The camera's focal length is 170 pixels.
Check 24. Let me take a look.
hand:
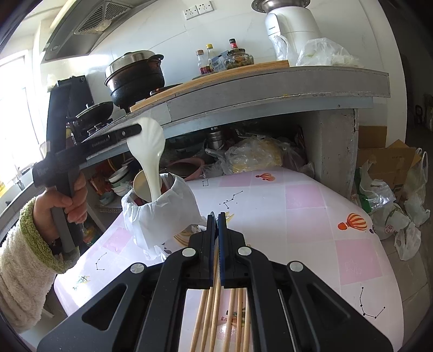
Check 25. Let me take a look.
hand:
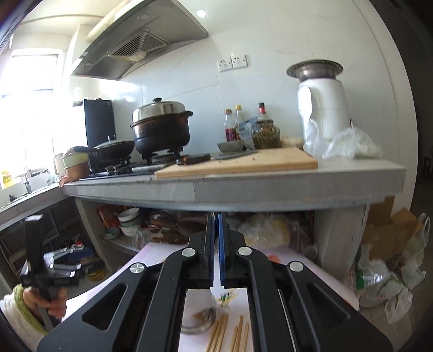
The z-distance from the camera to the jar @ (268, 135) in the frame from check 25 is 25 inches.
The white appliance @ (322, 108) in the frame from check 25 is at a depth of 20 inches.
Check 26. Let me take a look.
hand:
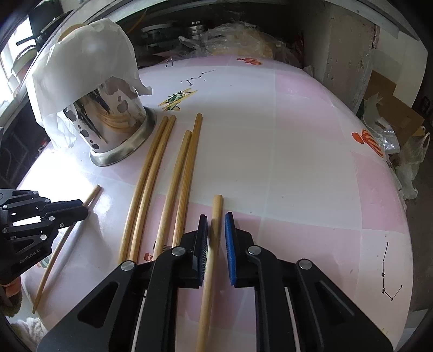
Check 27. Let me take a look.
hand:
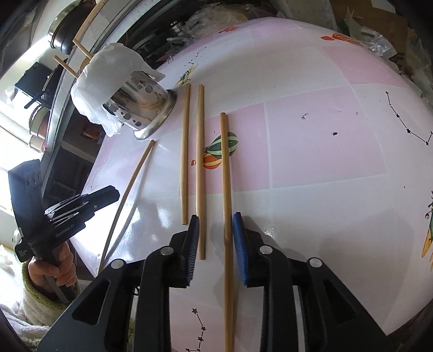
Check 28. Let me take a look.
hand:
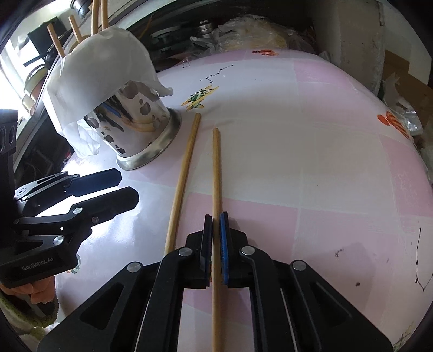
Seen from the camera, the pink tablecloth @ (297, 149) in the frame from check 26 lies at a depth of 6 inches.
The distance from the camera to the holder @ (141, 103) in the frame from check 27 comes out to 9 inches.
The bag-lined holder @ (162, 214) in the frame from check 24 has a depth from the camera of 9 inches.
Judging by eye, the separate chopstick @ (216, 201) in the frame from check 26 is 5 inches from the camera.
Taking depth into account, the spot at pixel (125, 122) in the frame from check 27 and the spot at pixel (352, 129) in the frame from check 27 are 12 inches apart.
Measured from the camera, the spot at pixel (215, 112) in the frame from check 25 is 36 inches away.
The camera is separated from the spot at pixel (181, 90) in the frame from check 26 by 10 inches.
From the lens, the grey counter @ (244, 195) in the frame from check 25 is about 15 inches away.
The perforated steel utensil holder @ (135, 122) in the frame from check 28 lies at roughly 7 inches from the camera.
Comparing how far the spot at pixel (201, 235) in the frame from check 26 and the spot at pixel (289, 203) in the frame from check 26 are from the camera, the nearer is the spot at pixel (201, 235) in the frame from check 26.
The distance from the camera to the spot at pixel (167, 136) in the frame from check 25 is 26 inches.
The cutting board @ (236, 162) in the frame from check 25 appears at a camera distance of 17 inches.
